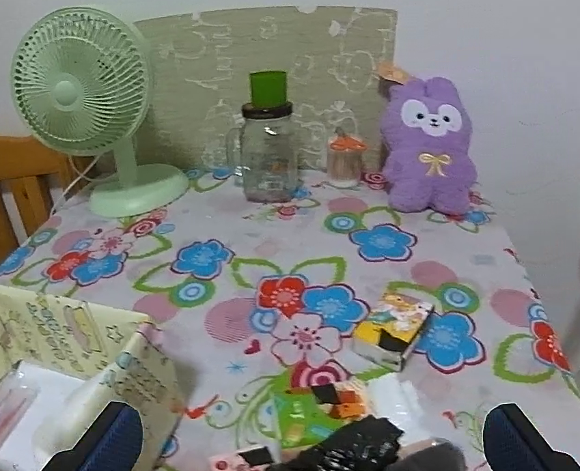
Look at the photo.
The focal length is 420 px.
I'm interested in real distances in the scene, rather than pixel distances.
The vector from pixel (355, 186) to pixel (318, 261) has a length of 22.1 centimeters.
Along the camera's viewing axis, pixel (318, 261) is 48.4 centimeters out.
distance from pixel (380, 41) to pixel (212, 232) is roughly 39.6 centimeters
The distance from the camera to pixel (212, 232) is 55.3 centimeters.
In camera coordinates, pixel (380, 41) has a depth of 61.1 centimeters.
